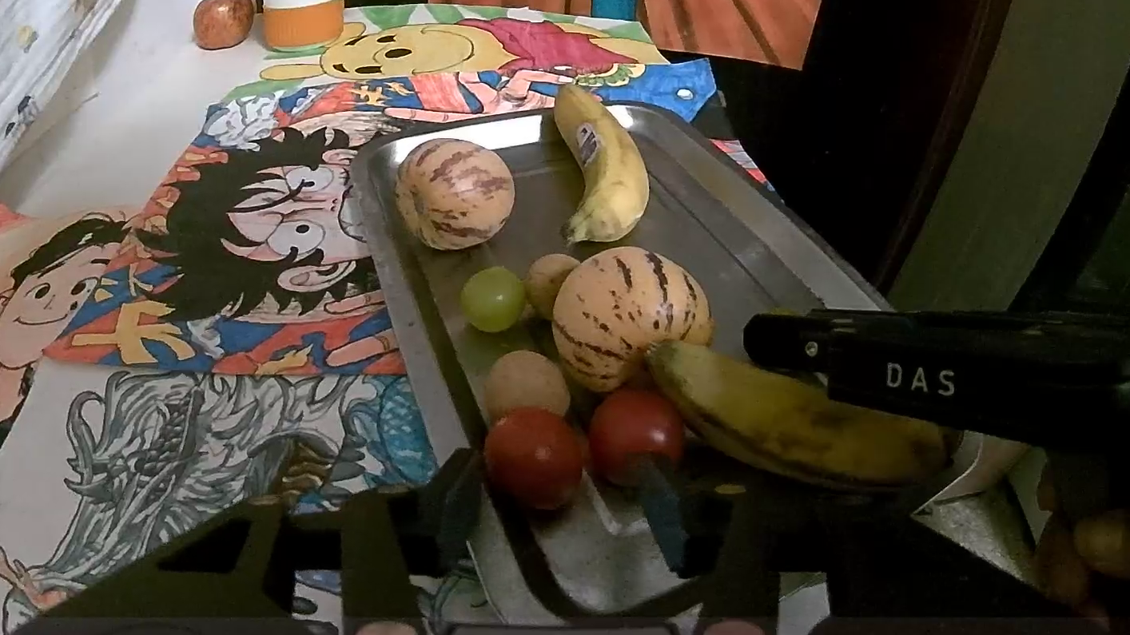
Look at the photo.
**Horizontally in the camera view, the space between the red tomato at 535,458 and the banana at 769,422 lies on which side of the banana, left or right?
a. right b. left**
b.

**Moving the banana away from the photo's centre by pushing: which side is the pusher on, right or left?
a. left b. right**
a.

